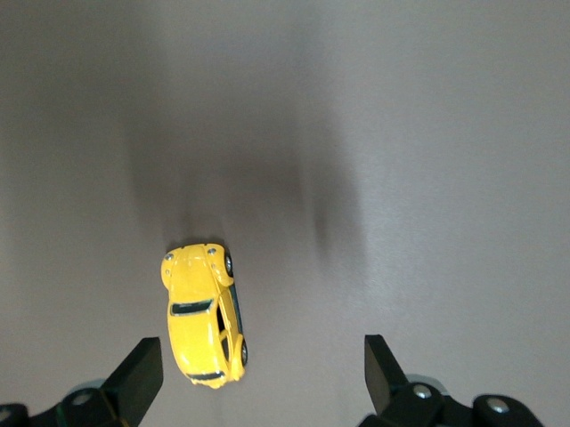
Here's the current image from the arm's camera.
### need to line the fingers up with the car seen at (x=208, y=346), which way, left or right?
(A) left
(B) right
(A) left

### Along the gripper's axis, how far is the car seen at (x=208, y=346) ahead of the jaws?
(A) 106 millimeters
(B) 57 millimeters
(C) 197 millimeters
(B) 57 millimeters

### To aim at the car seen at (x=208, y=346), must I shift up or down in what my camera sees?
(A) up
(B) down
(B) down

